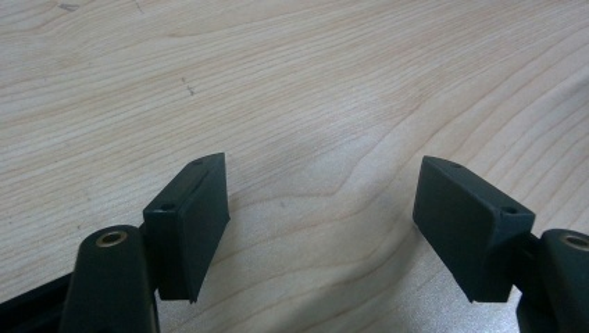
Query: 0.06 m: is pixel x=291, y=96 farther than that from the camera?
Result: Yep.
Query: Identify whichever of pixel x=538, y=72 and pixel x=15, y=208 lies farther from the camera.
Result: Pixel x=538, y=72.
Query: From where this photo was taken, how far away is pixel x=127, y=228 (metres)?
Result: 0.065 m.
